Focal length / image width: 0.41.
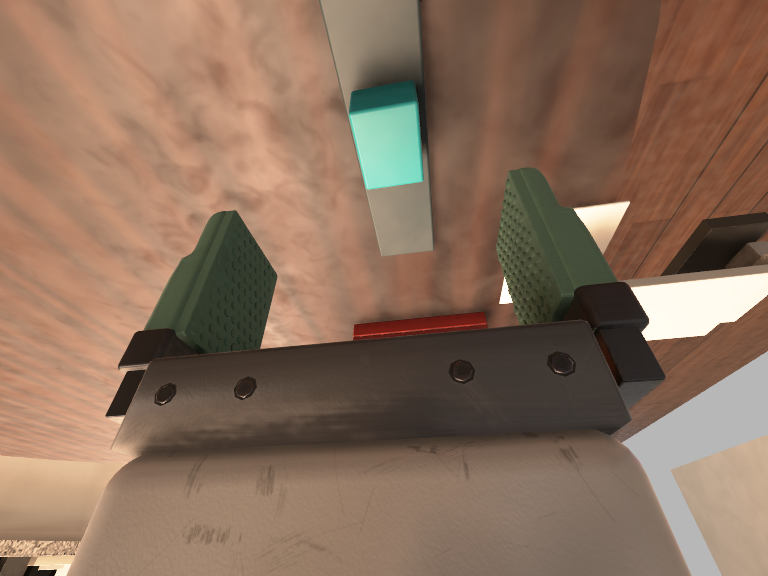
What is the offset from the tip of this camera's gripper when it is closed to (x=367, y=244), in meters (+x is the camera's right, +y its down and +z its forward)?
(-0.012, -0.018, 0.178)

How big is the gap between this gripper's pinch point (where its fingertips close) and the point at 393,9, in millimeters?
125

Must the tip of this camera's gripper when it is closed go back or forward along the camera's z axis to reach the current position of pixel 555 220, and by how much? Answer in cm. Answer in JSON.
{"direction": "back", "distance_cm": 3.9}

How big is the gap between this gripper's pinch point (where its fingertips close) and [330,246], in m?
0.186

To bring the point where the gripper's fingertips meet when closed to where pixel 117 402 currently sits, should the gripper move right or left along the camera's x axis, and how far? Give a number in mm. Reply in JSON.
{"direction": "left", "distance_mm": 59}

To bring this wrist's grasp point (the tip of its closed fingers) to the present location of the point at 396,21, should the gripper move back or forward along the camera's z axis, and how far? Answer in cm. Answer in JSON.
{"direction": "forward", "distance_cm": 4.2}

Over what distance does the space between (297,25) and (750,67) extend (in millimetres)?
1302

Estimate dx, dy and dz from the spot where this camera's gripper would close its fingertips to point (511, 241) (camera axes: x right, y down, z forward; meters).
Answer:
(0.047, 0.007, -0.017)

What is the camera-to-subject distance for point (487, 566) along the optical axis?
4.5cm

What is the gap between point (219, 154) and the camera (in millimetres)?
236

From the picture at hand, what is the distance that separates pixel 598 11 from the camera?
0.578 ft

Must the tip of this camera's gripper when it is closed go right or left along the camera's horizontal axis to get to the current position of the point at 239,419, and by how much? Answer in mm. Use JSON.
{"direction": "left", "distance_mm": 24}

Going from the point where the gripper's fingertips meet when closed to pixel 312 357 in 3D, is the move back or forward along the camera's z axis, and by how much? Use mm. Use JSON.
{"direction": "back", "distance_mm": 60}

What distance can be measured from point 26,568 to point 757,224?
10.021 feet

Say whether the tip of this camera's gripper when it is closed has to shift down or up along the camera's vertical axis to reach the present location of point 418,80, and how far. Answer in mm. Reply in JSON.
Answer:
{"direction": "up", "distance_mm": 98}

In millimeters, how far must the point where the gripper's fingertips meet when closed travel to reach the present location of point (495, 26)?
145

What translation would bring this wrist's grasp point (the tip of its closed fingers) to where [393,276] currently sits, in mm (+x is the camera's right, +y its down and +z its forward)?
(13, 10, 215)

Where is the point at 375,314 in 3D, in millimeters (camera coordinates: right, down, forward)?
(-10, 32, 399)

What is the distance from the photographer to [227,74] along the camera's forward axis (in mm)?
197

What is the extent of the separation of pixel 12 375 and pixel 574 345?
2.547ft
